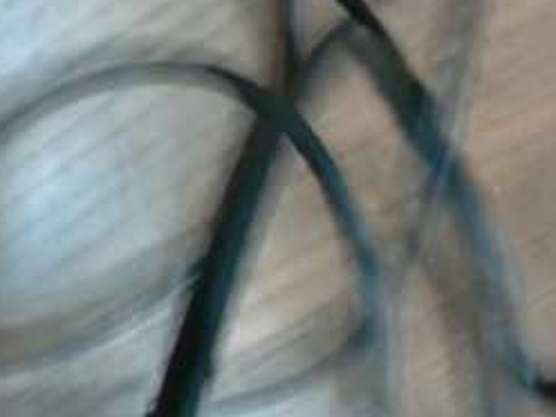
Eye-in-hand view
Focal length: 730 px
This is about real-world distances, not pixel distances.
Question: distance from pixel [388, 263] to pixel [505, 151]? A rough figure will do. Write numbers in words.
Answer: Six centimetres.

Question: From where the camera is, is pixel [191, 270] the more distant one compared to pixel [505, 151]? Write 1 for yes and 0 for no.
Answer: 0

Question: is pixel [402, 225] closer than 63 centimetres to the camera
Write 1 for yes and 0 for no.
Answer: 1

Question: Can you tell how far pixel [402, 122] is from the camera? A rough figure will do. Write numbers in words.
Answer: Twenty-five centimetres.

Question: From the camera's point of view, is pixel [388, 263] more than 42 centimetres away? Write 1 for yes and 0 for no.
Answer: 0

